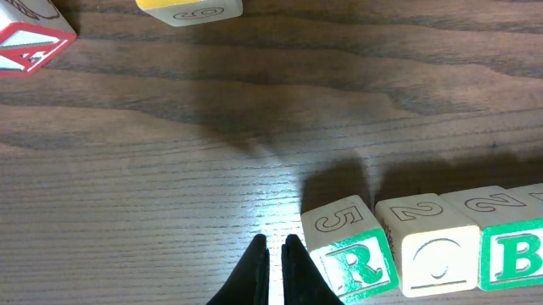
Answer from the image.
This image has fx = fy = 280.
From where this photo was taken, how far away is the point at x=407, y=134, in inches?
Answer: 4.9in.
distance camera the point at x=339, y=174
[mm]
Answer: 128mm.
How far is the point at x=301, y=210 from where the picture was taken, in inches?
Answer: 5.2in.
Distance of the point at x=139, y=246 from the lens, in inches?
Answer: 5.4in.
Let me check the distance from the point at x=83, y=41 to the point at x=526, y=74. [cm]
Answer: 18.7cm.
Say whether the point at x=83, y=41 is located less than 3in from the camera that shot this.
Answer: No.
